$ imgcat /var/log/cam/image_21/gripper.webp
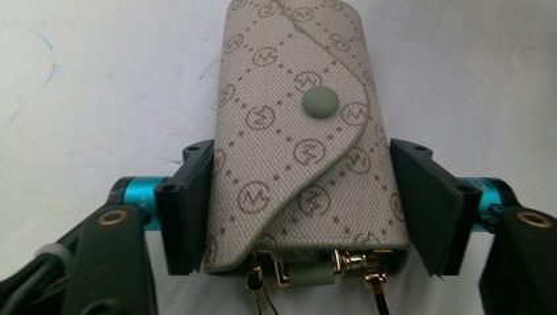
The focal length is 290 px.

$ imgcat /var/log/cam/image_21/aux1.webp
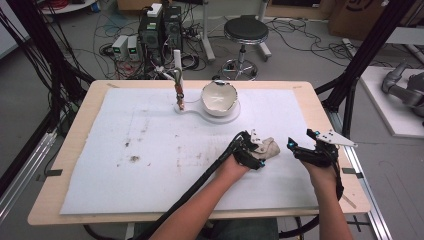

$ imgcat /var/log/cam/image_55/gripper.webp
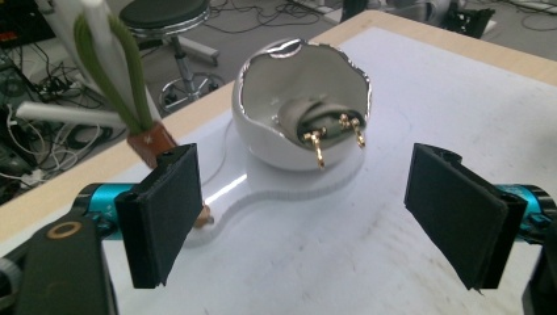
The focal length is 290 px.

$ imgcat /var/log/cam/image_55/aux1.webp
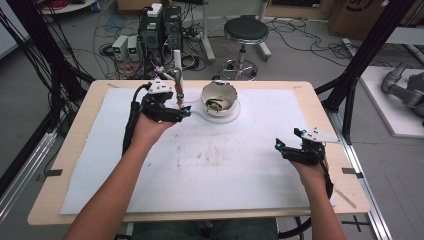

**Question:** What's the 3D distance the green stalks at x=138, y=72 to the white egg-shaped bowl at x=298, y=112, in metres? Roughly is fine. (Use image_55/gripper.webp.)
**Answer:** 0.13 m

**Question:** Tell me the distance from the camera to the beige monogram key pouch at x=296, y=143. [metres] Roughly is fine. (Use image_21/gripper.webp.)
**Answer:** Close to 0.08 m.

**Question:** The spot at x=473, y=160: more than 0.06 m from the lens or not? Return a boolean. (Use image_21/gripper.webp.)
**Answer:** true

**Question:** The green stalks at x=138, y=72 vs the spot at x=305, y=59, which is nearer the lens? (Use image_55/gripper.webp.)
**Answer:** The green stalks at x=138, y=72, I think.

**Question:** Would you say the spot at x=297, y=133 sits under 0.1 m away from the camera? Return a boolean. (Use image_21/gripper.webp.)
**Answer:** true

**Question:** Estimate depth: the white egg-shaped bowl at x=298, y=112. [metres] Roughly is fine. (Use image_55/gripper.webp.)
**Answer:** 0.24 m or so.

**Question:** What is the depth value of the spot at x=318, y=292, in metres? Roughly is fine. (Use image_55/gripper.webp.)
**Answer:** Somewhere near 0.23 m.

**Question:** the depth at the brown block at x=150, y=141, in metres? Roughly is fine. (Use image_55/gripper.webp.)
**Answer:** Roughly 0.18 m from the viewpoint.

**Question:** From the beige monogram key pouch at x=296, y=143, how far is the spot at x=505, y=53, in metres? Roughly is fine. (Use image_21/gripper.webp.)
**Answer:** Roughly 0.14 m.

